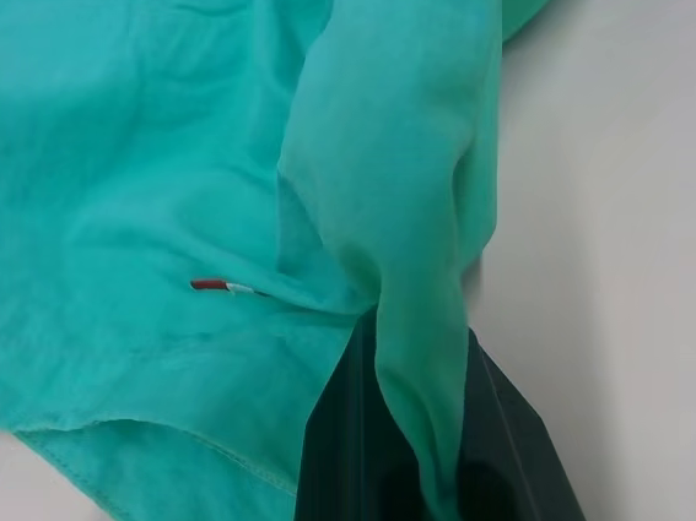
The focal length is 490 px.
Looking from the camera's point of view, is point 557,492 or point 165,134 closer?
point 557,492

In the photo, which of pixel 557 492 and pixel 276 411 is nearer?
pixel 557 492

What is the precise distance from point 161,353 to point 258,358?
3.0cm

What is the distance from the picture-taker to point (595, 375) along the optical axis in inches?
3.72

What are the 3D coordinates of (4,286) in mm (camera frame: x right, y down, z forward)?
(-101, 8, 144)

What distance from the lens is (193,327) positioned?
11.9 cm

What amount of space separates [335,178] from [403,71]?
0.059ft

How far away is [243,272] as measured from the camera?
117 millimetres

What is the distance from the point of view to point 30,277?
0.144m

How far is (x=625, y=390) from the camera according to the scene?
0.302 feet

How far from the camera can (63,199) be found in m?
0.149

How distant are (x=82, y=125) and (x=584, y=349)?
0.150 m

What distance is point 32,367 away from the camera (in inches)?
5.20

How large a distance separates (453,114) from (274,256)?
60 millimetres

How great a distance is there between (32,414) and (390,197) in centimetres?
11.5

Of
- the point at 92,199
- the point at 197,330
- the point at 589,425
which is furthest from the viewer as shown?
the point at 92,199

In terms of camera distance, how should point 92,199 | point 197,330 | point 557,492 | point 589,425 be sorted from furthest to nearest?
point 92,199 > point 197,330 > point 589,425 > point 557,492

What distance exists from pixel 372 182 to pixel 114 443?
0.307 ft

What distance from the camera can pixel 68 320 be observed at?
0.136 metres

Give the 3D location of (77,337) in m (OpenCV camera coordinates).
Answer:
(-0.073, 0.021, 0.132)

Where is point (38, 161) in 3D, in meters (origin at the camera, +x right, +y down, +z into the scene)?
(-0.094, -0.030, 0.149)

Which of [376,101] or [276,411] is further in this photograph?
[276,411]

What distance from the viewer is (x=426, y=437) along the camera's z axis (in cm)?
6.0
